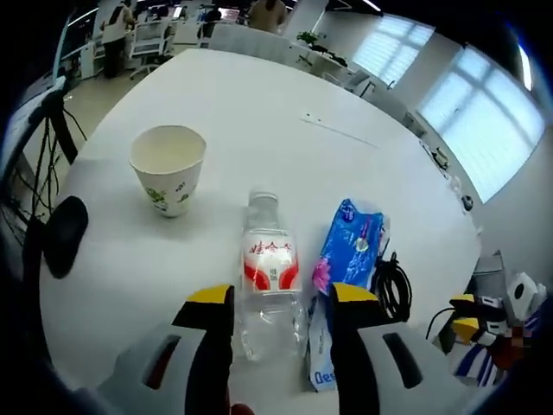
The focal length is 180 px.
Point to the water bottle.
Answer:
(271,275)

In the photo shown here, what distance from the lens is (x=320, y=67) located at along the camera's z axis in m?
2.676

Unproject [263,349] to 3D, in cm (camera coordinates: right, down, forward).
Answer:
(-1.9, 14.1, 13.7)

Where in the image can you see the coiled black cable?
(393, 284)

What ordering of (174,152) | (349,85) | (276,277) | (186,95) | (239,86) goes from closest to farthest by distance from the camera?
(276,277)
(174,152)
(186,95)
(239,86)
(349,85)

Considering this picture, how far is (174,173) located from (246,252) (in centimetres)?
8.5

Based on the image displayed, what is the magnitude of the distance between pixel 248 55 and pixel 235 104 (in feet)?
2.013

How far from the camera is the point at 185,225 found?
0.584ft

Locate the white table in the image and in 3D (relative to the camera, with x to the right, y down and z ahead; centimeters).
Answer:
(259,112), at (-4.8, -20.0, 35.4)

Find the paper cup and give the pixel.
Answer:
(169, 169)

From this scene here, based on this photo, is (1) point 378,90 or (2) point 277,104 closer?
(2) point 277,104

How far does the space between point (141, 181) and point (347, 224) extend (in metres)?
0.232

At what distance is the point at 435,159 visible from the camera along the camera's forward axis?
1.123 m

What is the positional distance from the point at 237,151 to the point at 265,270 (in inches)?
7.68

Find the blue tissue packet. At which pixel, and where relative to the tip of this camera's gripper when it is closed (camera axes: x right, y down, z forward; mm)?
(348, 246), offset (82, -2, 80)

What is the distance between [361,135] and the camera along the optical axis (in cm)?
51.0

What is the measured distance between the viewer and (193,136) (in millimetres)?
148

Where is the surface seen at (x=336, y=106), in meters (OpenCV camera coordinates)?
(0.200, -0.365, 0.580)

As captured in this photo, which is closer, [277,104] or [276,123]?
[276,123]

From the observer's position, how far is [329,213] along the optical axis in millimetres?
266

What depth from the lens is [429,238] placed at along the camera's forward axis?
0.366 meters

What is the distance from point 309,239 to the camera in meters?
0.229
